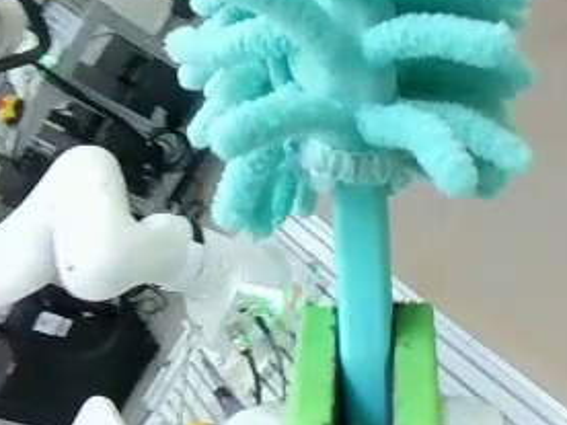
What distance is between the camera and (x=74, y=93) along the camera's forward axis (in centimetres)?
242.1

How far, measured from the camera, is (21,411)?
7.974 ft

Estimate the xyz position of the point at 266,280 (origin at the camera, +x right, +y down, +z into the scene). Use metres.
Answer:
(-0.029, 0.109, 1.191)

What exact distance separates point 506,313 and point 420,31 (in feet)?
2.330

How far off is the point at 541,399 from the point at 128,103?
7.299ft

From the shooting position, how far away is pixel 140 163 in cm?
275.6

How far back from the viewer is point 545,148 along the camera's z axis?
31.30 inches

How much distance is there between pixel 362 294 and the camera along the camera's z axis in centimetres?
12.2

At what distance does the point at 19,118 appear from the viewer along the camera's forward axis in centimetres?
237.2

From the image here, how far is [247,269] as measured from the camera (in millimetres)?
1178

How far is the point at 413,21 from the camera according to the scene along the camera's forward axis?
0.339ft

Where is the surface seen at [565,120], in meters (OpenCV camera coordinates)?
(0.316, -0.101, 0.788)

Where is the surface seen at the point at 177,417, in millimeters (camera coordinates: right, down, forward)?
(-192, 368, 1296)

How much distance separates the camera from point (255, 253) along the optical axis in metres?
1.201
